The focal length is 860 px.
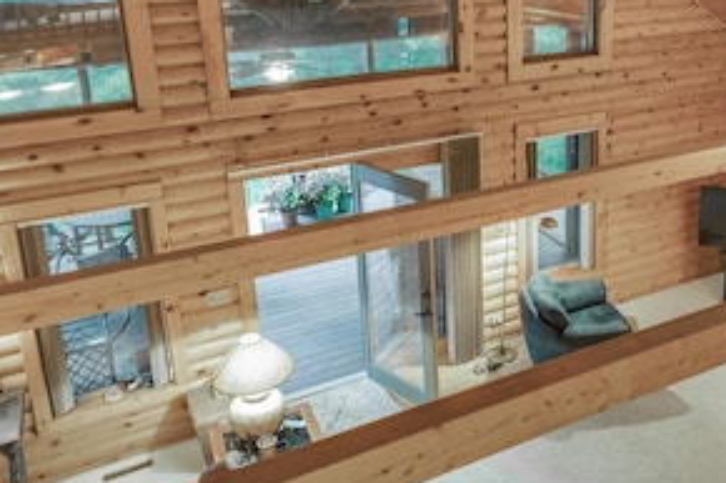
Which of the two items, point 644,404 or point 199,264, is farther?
point 644,404

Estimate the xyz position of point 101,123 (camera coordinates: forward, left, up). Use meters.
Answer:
(5.75, 1.60, 0.76)

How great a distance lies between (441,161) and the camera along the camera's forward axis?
6798mm

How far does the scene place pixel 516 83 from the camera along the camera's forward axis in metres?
6.84

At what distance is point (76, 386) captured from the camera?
6700 millimetres

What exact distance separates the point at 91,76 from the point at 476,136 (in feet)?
9.19

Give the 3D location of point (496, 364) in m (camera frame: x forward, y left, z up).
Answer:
(7.43, -1.18, -1.06)

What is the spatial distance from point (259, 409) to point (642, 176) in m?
2.64

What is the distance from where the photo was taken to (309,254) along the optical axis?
3841mm

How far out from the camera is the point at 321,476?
221 centimetres

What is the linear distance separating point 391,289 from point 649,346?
15.2 feet

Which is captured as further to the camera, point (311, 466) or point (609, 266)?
point (609, 266)

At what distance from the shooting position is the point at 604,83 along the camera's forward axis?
23.8 ft

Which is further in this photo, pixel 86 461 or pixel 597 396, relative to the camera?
pixel 86 461

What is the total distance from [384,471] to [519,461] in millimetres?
4023

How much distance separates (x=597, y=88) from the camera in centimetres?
723

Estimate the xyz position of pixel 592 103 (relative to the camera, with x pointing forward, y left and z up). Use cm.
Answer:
(725, -201, 121)

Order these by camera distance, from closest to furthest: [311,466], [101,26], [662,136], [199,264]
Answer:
1. [311,466]
2. [199,264]
3. [101,26]
4. [662,136]

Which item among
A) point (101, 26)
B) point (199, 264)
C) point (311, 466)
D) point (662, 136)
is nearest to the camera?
point (311, 466)

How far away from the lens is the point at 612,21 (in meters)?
7.02

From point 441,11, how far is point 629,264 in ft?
10.7

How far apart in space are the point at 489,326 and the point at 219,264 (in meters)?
4.36

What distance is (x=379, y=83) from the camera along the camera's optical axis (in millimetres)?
6295
